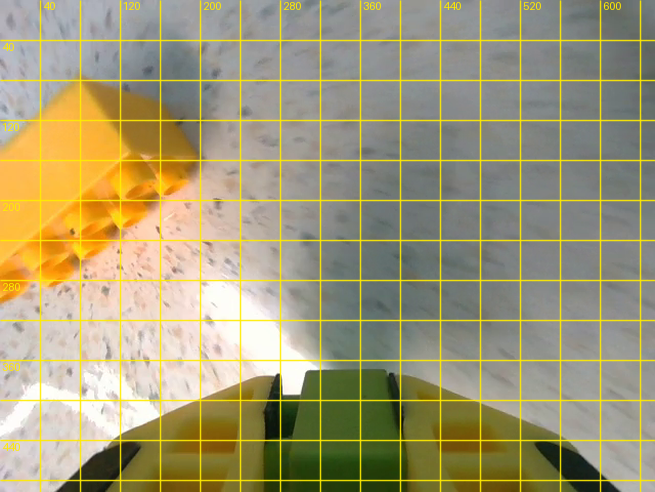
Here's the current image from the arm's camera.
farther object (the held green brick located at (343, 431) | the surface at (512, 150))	The surface at (512, 150).
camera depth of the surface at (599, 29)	3.6 inches.
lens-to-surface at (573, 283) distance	4.1 inches.
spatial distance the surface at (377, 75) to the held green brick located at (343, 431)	3.3 inches.
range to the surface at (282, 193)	4.4 inches.
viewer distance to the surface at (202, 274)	4.7 inches.
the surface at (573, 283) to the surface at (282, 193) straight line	3.2 inches.
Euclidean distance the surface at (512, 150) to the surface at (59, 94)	4.1 inches.
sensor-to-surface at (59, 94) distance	3.3 inches.
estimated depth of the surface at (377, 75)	4.0 inches.
